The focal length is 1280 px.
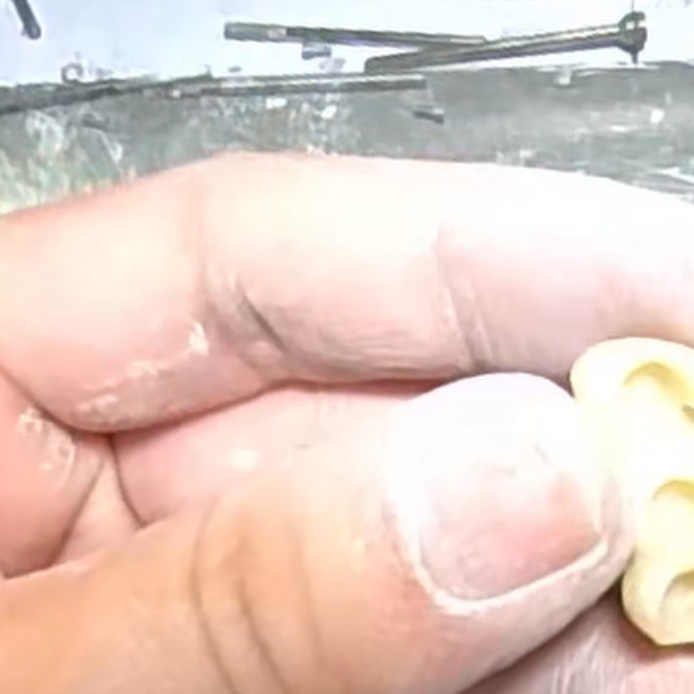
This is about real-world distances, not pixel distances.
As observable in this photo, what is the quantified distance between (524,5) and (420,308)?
0.130 meters

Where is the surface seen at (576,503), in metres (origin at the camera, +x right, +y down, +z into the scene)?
(0.016, 0.011, 0.087)

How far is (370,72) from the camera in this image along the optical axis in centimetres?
21.8

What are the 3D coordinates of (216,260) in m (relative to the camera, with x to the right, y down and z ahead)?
(-0.011, -0.007, 0.106)

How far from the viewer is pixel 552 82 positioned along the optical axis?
0.211m

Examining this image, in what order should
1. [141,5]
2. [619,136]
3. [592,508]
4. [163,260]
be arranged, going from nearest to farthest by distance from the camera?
[592,508], [163,260], [619,136], [141,5]

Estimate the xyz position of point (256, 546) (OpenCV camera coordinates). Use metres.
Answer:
(-0.007, 0.015, 0.095)

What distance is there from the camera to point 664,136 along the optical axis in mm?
206

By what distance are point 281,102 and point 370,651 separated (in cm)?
14.1

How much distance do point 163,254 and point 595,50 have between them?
12.5 cm

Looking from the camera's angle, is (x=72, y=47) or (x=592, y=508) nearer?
(x=592, y=508)

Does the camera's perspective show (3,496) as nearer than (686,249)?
No

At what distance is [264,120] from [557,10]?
0.173ft

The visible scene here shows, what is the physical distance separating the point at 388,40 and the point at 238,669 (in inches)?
5.80

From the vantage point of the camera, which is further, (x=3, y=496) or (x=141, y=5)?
(x=141, y=5)

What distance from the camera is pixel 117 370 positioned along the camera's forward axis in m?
0.110

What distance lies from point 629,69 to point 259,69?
62mm

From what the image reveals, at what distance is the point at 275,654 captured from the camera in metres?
0.092

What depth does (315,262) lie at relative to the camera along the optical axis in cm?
10.2

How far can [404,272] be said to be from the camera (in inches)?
3.93

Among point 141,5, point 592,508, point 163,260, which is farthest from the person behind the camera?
point 141,5

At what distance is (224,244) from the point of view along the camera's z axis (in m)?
0.106

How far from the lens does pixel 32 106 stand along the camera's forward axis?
0.225m
